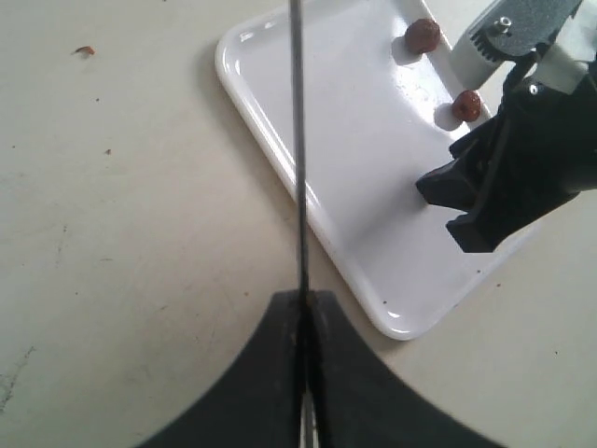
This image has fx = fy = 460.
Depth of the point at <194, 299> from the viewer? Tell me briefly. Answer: From the lens, the point at <194, 299> is about 0.295 m away.
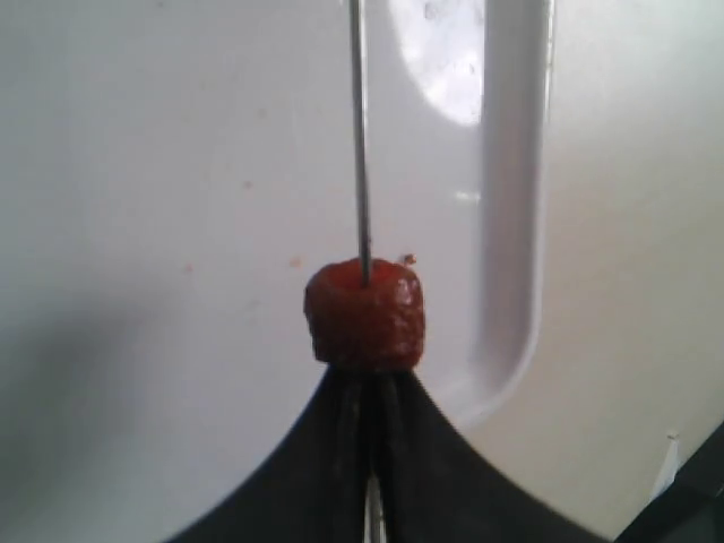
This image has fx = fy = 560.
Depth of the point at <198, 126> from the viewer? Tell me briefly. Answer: From the lens, the point at <198, 126> is about 0.119 m away.
